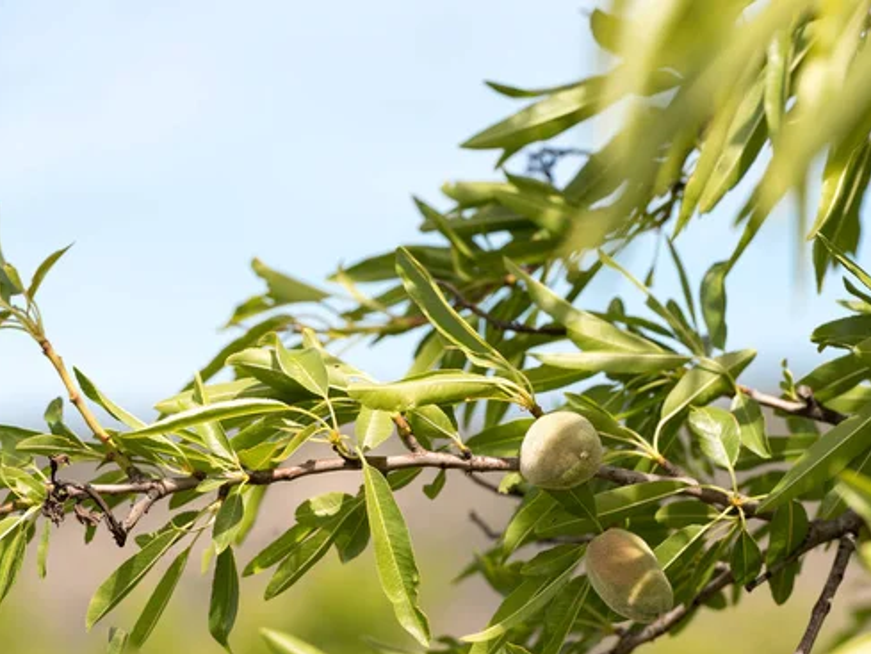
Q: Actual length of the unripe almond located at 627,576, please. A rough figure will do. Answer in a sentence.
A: My estimate is 34 millimetres.
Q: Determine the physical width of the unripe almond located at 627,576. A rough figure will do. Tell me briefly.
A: Best guess: 23 millimetres.
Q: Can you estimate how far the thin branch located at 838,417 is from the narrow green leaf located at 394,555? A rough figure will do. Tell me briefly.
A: Roughly 231 millimetres in a straight line.
